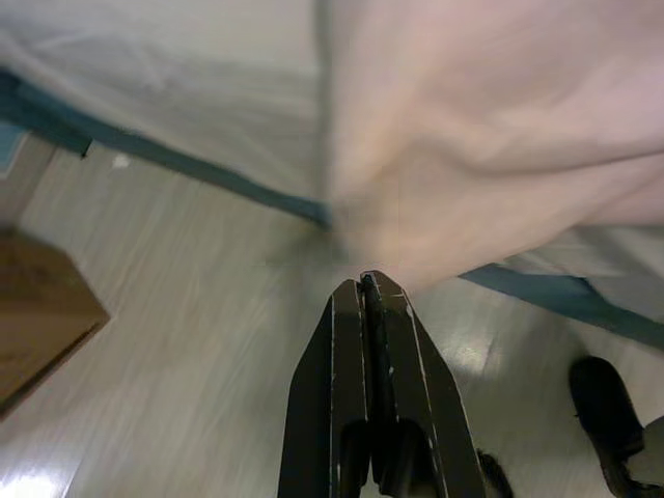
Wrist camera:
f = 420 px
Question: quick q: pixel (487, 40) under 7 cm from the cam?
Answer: no

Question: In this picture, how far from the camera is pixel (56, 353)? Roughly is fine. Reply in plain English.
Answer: The camera is 74 cm from pixel (56, 353).

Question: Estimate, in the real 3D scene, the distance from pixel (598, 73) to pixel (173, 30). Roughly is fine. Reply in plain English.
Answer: It's about 35 cm.

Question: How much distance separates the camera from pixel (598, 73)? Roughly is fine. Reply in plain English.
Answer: The depth is 18 cm.

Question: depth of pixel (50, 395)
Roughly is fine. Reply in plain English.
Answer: It's roughly 77 cm from the lens.

